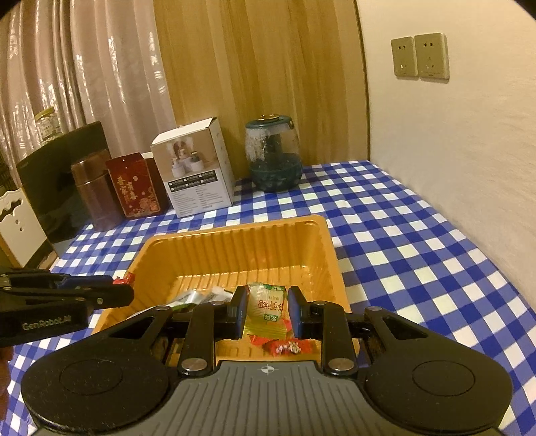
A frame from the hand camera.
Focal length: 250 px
To grasp the jar at 272,143, the gripper must open about 12 centimeters.
Measured from the camera, the closer of the orange plastic tray and the jar at 272,143 is the orange plastic tray.
A string stretched from the orange plastic tray at 289,252 to the jar at 272,143 would measure 26 centimeters.
